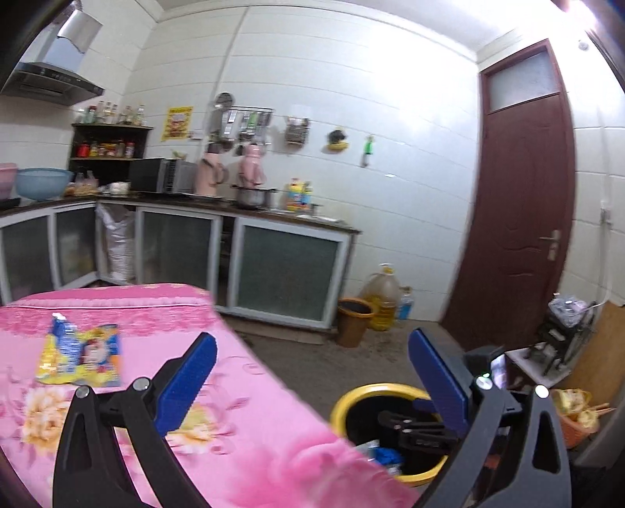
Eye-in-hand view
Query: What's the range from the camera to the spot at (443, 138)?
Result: 1.66 m.
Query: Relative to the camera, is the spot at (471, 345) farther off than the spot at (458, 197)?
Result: No.
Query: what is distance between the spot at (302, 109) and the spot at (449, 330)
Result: 2.27 m.
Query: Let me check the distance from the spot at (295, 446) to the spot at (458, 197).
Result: 2.20 m.
